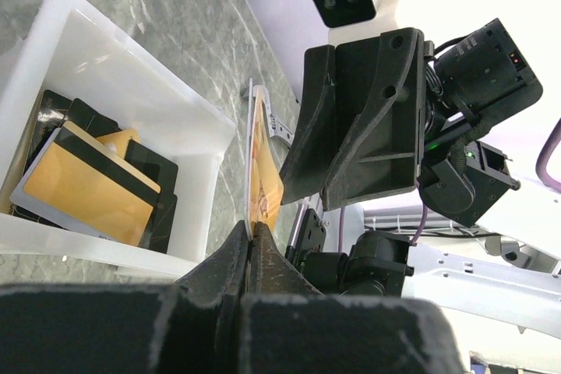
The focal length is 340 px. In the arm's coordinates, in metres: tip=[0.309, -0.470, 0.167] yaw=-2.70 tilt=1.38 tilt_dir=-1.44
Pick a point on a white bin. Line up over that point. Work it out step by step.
White bin: pixel (78, 58)
Spot straight below the gripper: (90, 247)
Gap right in the image: about -0.048 m
Gap up in the image: about 0.098 m
Image right, in the arm's axes = (cos(yaw), sin(yaw)) = (cos(-2.70), sin(-2.70)) = (-0.904, -0.427)
Image up, in the arm's axes = (-sin(yaw), cos(yaw)) = (0.427, -0.904)
Move = gap right * image right + gap up * image up = -0.048 * (-0.904, -0.427) + 0.098 * (0.427, -0.904) = (0.085, -0.068) m
New position = tip + move = (0.309, -0.470) + (0.085, -0.068) = (0.394, -0.538) m
Distance to move = sqrt(0.085^2 + (-0.068)^2) = 0.109 m
Lined up before moving (within 0.02 m)? 0.109 >= 0.02, so no
